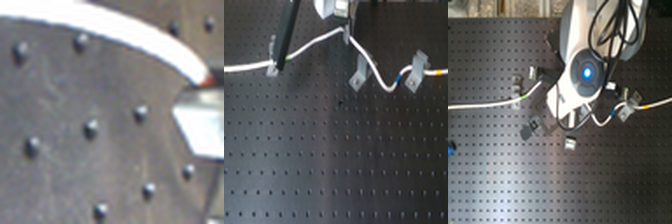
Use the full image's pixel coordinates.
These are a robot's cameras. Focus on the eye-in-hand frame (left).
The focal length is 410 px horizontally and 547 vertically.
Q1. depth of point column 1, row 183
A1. Close to 5.3 inches.

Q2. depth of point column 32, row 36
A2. Close to 5.6 inches.

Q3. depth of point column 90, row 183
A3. Close to 6.2 inches.

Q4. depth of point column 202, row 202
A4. Close to 7.7 inches.

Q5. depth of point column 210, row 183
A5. Close to 7.8 inches.

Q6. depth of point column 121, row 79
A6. Close to 6.5 inches.

